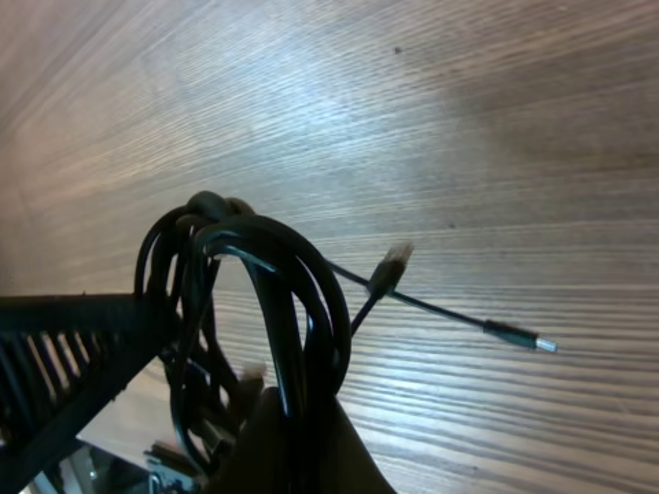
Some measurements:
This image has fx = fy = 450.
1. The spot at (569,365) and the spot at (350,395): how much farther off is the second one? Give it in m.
0.104 meters
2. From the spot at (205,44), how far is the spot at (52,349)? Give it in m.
0.279 meters
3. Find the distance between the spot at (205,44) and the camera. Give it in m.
0.339 meters
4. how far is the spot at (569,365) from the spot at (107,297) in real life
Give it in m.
0.247 meters
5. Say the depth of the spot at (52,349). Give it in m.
0.136 meters
